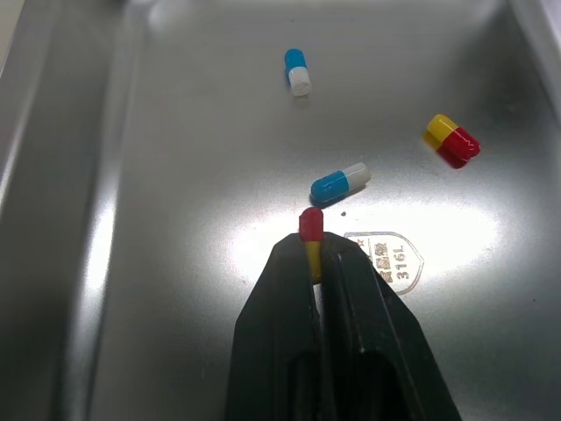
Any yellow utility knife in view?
Nope

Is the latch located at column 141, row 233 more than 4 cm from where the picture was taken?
Not in this picture

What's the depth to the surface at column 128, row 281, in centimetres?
10 cm

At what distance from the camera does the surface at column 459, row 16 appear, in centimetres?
14 cm

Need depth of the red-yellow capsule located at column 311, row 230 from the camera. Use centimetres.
10 cm

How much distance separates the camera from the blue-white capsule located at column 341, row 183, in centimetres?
10 cm

